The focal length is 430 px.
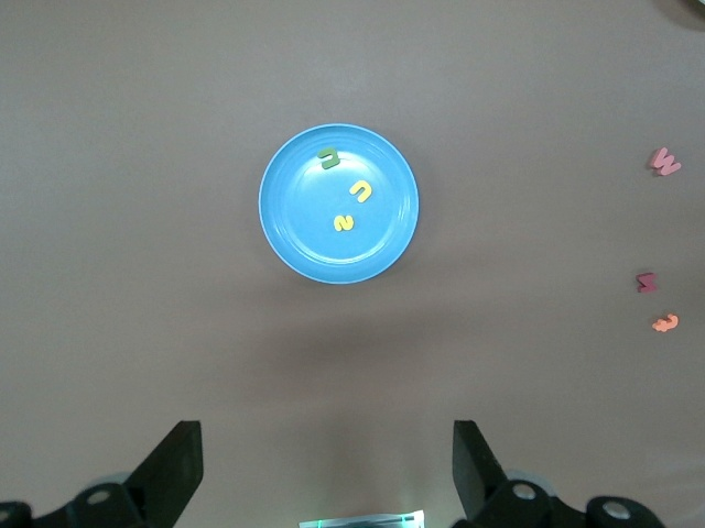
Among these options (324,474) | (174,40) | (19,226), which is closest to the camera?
(174,40)

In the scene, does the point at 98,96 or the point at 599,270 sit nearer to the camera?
the point at 98,96

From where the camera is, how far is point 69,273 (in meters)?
0.570

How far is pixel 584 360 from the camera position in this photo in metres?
0.602

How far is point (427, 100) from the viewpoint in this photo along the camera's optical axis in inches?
20.59

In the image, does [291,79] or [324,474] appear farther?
[324,474]

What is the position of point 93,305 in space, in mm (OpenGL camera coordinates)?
(-360, -50, -580)

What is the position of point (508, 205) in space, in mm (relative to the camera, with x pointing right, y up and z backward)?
(198, 83, -553)

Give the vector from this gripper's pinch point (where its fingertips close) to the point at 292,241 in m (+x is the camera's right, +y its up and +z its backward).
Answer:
(-0.071, 0.098, -0.386)

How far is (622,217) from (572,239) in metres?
0.071

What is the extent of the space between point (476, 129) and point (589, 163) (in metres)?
0.154

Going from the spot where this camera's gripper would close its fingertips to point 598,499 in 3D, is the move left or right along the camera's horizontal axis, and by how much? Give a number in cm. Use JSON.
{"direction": "right", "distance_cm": 6.7}

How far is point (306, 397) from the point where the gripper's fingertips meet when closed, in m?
0.468

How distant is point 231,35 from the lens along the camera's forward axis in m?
0.506

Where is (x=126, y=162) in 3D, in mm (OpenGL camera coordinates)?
(-292, 136, -538)

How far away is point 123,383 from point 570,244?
649 mm

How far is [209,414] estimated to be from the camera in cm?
61.8

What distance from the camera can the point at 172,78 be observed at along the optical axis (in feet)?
1.695

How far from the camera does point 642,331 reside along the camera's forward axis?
59.3 cm

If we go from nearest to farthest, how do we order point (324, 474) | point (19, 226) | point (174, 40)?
point (174, 40), point (19, 226), point (324, 474)

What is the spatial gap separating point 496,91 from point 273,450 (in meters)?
0.580

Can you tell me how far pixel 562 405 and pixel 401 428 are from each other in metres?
0.236

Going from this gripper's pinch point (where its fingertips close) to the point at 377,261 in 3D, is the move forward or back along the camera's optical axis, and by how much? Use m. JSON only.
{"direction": "forward", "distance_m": 0.386}

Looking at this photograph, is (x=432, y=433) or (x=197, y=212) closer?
(x=197, y=212)

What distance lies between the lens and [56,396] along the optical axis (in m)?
0.611

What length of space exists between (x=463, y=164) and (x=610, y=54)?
0.710 ft

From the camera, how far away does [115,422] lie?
2.035 ft
